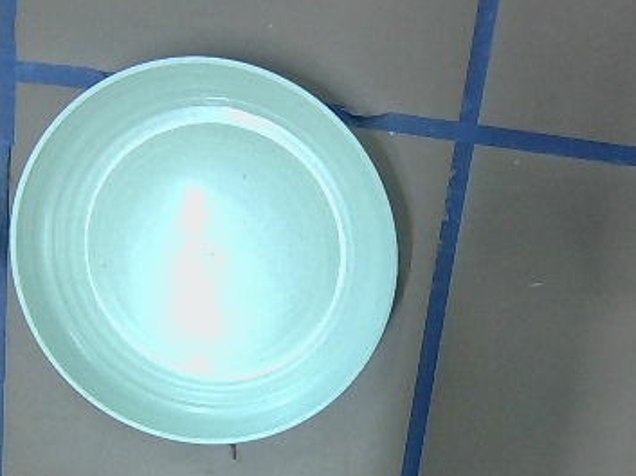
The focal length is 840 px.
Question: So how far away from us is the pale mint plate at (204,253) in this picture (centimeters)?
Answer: 44.4 centimeters

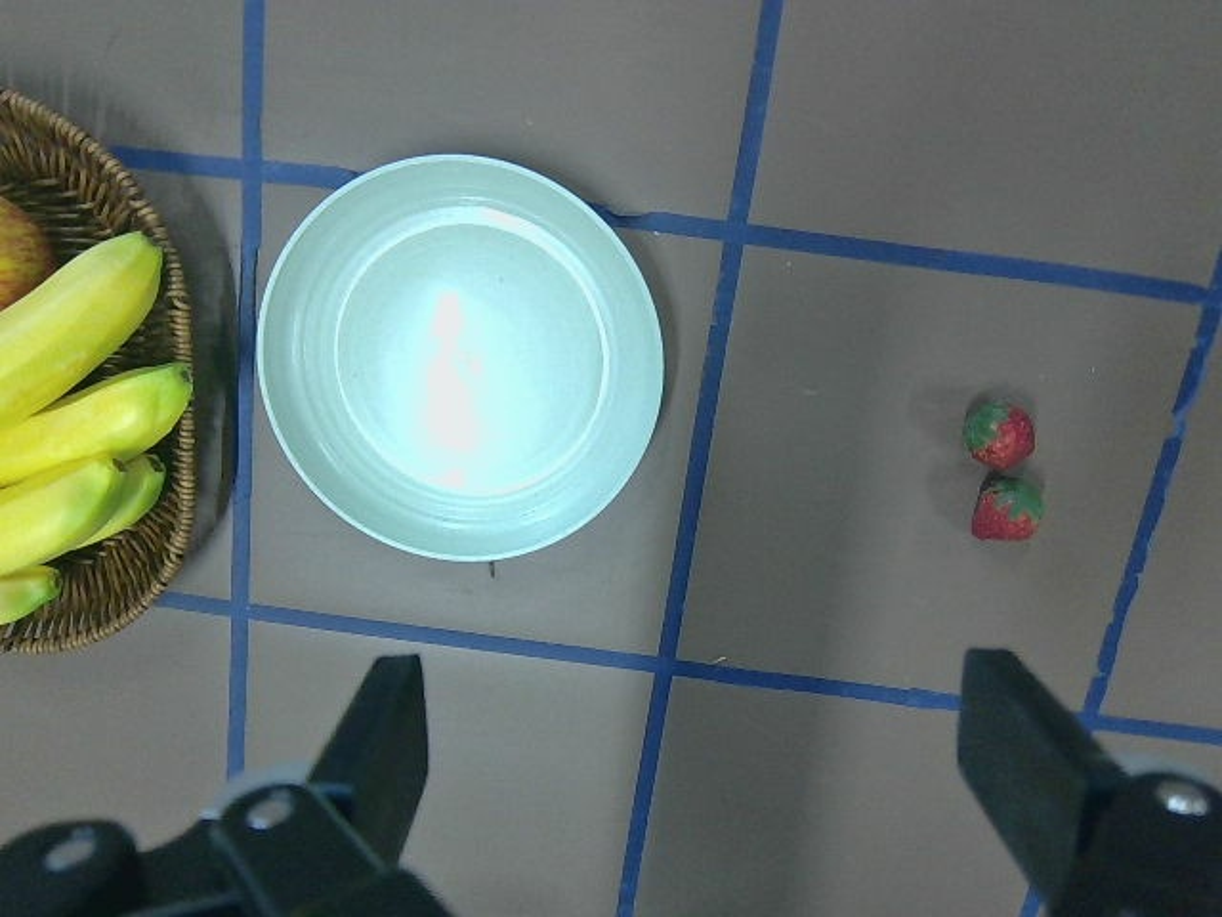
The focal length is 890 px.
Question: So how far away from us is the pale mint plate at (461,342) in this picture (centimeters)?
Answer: 44.5 centimeters

